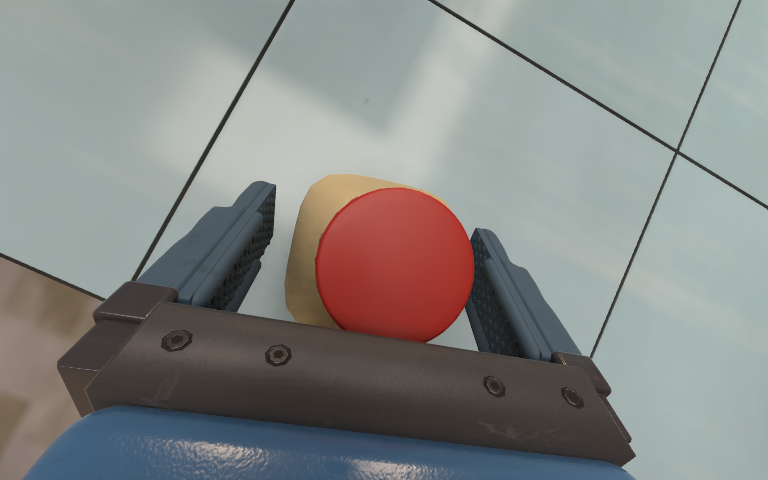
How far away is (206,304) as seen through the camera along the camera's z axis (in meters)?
0.080

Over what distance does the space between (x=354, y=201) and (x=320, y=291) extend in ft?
0.073

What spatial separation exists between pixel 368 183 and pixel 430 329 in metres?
0.065

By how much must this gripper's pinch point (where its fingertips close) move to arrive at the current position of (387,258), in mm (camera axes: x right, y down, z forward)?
(6, 9, -80)

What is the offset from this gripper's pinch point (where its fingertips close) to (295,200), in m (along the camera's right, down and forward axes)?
(-0.058, -0.024, 0.069)

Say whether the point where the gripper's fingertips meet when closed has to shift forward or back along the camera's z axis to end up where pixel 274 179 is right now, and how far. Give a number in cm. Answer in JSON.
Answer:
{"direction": "forward", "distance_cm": 6.7}

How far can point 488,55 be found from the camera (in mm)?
246

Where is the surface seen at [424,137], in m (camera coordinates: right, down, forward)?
(0.031, -0.078, 0.237)

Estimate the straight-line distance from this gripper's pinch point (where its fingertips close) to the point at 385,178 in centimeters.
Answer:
8.9

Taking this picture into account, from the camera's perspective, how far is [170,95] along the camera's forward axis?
0.698 ft

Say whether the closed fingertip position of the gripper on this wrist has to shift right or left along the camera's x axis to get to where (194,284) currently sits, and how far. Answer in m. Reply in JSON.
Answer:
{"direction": "left", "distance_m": 0.044}

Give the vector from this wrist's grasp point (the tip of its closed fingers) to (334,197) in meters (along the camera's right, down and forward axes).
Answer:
(-0.013, -0.011, -0.039)

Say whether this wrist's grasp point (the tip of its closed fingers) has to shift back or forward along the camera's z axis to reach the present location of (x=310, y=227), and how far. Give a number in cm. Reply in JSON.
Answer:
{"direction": "back", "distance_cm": 4.0}

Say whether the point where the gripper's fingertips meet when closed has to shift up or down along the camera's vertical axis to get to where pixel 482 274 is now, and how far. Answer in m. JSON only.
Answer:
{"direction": "down", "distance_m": 0.019}

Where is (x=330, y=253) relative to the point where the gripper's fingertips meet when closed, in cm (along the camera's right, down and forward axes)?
(-0.7, 0.7, -8.2)

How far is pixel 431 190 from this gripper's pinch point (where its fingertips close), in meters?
0.098

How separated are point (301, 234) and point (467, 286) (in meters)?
0.067

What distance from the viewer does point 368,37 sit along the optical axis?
9.16 inches

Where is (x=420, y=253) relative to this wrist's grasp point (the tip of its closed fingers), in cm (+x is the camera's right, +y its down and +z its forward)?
(1.4, 0.8, -7.9)

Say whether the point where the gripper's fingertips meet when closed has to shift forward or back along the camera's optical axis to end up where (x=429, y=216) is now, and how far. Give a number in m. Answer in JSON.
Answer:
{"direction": "back", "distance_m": 0.078}
